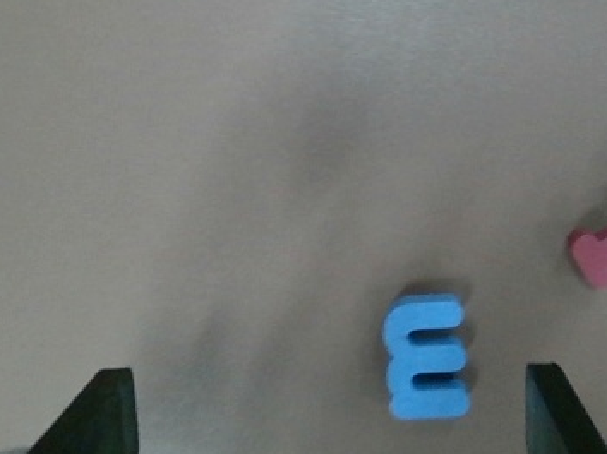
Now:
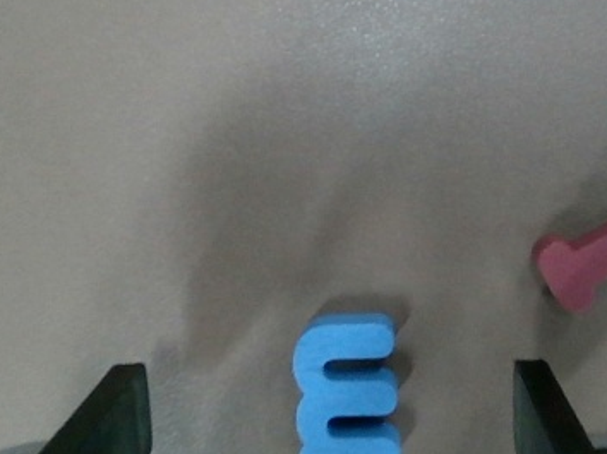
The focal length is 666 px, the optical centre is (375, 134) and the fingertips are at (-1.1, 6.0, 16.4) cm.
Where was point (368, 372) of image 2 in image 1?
[442, 339]
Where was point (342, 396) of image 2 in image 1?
[422, 358]
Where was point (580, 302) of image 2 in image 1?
[605, 280]
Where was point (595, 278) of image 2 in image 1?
out of view
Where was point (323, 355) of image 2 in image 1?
[407, 326]
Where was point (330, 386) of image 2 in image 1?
[413, 350]
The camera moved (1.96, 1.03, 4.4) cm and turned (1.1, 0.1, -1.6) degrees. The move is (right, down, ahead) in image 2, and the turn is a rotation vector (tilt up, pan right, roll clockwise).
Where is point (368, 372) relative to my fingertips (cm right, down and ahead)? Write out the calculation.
Match in image 1: (442, 339)
Lens distortion: small
Without the rotation = (442, 339) rotated by (-1.1, -0.1, 1.6) degrees = (435, 355)
Parallax in x = 435 - 368 = 67 px
Pixels from centre = 435 - 375 = 60 px
Depth = (focal length * move right - pixels from centre * move ahead) / parallax = (666 * 1.96 - 60 * 4.4) / 67 = (1305.36 - 264) / 67 = 1041.36 / 67 = 15.5 cm
Right of the camera = (x - centre x) * depth / focal length = (368 - 375) * 15.5 / 666 = -0.2 cm
Down from the camera = (y - centre y) * depth / focal length = (372 - 134) * 15.5 / 666 = 5.5 cm
From the fingertips = (right, down, depth) - fingertips = (-0.2, 5.5, 15.5) - (-1.1, 6.0, 16.4) = (0.9, -0.5, -0.9) cm
Between the fingers? yes
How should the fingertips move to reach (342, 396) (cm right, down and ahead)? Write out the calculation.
Match in image 1: (422, 358)
Lens distortion: small
Without the rotation = (422, 358) rotated by (-1.1, -0.1, 1.6) degrees = (415, 374)
Parallax in x = 415 - 342 = 73 px
Pixels from centre = 415 - 375 = 40 px
Depth = (focal length * move right - pixels from centre * move ahead) / parallax = (666 * 1.96 - 40 * 4.4) / 73 = (1305.36 - 176) / 73 = 1129.36 / 73 = 15.5 cm
Right of the camera = (x - centre x) * depth / focal length = (342 - 375) * 15.5 / 666 = -0.8 cm
Down from the camera = (y - centre y) * depth / focal length = (396 - 134) * 15.5 / 666 = 6.1 cm
From the fingertips = (right, down, depth) - fingertips = (-0.8, 6.1, 15.5) - (-1.1, 6.0, 16.4) = (0.3, 0.1, -0.9) cm
Between the fingers? yes
